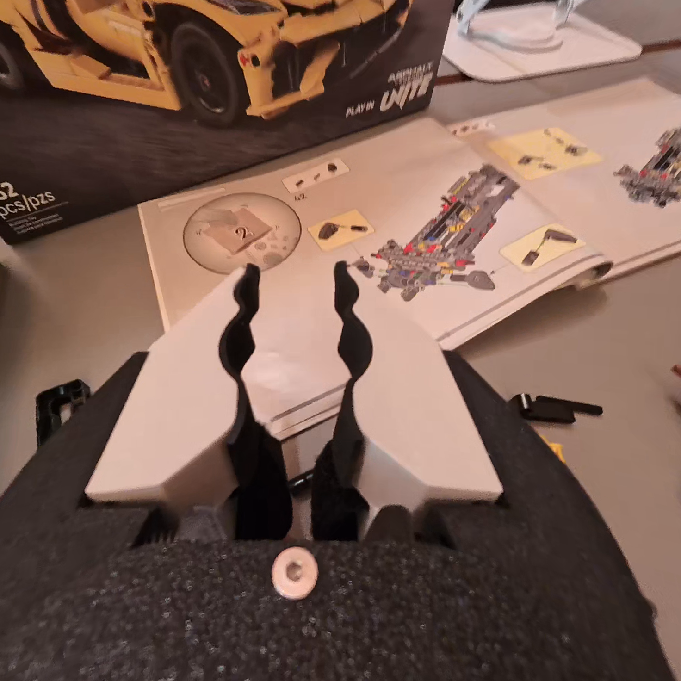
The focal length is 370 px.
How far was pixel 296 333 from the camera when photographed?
0.219 metres

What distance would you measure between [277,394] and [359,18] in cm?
27.2

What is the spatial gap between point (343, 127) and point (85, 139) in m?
0.206

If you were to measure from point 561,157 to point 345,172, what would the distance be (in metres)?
0.186

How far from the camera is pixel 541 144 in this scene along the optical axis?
0.334 meters

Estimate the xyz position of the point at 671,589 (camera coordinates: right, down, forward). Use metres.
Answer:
(0.133, 0.101, 0.178)

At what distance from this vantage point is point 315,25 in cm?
24.3

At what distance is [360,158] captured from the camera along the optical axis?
0.989 feet

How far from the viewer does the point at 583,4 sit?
52.6 centimetres

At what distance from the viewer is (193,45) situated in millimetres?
208

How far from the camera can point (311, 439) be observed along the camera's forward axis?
0.192m

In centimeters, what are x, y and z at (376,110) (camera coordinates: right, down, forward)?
(3.0, -20.9, 32.7)

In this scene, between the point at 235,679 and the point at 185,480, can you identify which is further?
the point at 185,480

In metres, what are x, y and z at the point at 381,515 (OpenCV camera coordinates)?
(0.006, 0.028, 0.063)

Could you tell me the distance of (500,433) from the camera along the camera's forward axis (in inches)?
3.13

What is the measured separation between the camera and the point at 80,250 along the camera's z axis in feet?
0.786

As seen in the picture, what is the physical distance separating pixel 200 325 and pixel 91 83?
204mm

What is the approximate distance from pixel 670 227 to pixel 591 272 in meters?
0.104

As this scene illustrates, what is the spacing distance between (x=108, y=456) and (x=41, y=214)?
0.839ft
